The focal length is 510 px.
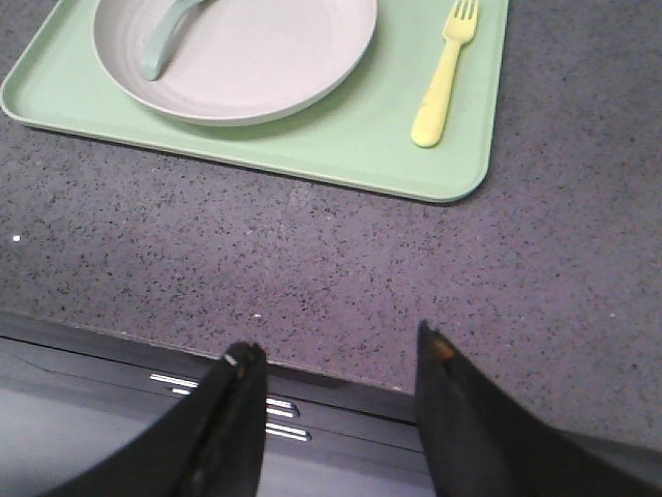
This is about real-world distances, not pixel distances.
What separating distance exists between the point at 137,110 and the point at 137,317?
16.7cm

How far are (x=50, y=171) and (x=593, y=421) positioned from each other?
39.1cm

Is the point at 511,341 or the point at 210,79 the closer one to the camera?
the point at 511,341

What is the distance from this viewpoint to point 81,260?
13.42 inches

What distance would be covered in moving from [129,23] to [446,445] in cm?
43.6

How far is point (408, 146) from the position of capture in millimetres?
374

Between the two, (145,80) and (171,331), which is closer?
(171,331)

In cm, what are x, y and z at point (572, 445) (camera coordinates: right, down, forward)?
(3.4, 2.9, 7.2)

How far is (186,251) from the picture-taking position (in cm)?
34.2

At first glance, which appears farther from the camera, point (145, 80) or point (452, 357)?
point (145, 80)

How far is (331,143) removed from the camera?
378mm

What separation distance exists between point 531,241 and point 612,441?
0.408ft

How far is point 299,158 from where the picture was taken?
37.1 centimetres

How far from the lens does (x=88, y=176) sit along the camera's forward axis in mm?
372

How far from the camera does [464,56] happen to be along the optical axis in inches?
16.28

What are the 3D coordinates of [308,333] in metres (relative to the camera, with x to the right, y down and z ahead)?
(-0.012, 0.060, 0.314)

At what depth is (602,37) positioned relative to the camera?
1.378ft
